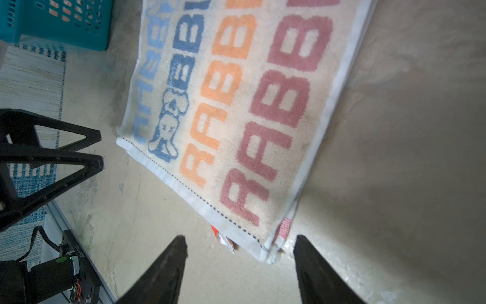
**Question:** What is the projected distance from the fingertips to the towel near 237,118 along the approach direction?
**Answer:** roughly 9.3 cm

